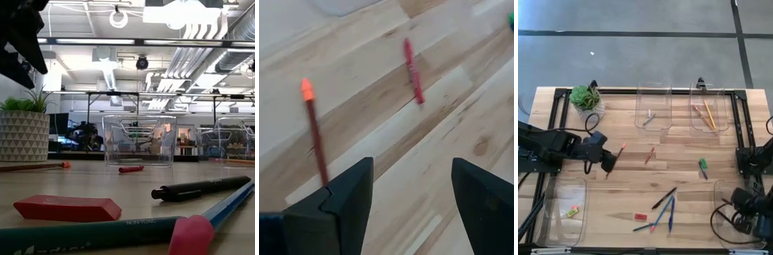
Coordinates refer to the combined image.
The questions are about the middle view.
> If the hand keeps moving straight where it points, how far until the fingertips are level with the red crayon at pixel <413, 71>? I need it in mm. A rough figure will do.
~202 mm
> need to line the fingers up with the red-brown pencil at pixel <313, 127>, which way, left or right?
Left
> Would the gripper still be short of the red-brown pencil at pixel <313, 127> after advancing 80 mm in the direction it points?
Yes
